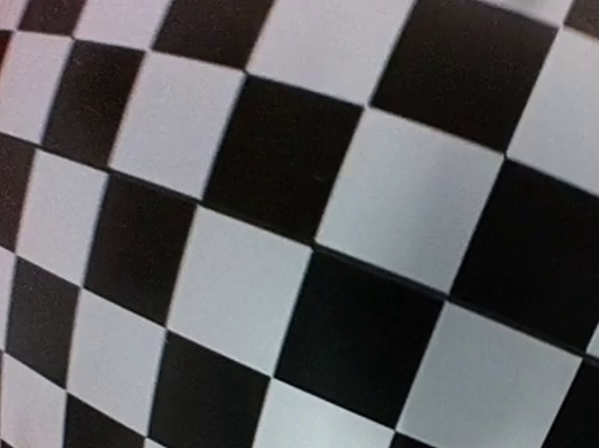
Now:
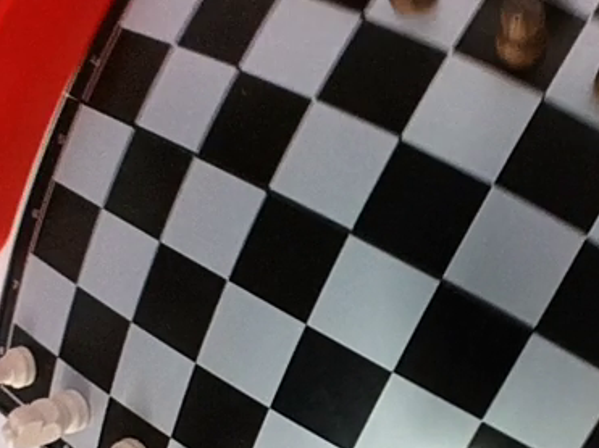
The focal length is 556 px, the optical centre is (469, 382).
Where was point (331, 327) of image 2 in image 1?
[195, 328]
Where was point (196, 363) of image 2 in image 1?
[67, 391]
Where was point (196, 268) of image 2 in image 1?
[51, 278]
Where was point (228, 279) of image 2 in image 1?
[82, 286]
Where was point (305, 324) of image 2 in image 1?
[166, 328]
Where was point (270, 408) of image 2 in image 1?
[147, 437]
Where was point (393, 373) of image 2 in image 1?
[273, 378]
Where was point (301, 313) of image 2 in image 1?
[159, 315]
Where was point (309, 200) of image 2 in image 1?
[152, 173]
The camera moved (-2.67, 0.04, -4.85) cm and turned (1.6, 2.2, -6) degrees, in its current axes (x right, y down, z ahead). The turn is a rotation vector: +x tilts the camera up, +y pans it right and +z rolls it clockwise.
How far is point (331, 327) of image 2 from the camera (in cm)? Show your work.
In image 1: (195, 328)
Lens distortion: too large to triangulate
Depth by eye ≈ 17.0 cm
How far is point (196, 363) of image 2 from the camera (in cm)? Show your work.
In image 1: (67, 391)
Lens distortion: too large to triangulate
Depth by eye ≈ 17.6 cm
